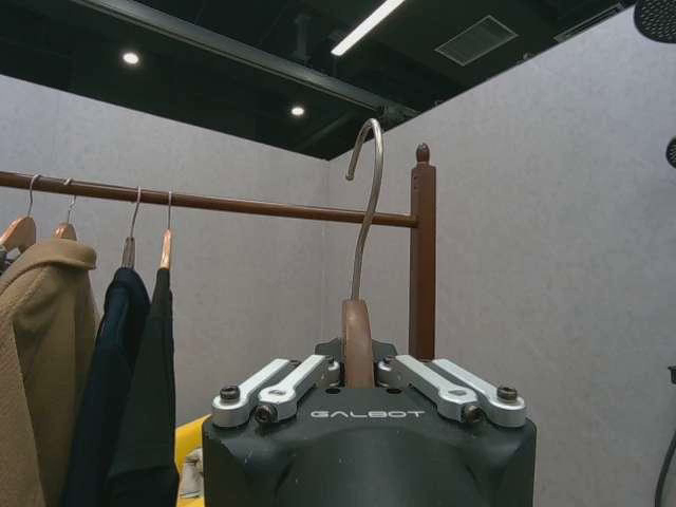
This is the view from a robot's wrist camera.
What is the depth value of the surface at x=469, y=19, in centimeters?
~354.6 centimeters
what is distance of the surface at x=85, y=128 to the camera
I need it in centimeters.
~203.8 centimeters
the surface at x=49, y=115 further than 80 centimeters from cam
yes
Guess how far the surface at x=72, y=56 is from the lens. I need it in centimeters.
~479.5 centimeters
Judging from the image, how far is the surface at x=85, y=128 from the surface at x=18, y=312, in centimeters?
~194.5 centimeters
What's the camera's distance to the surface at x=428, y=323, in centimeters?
~74.4 centimeters
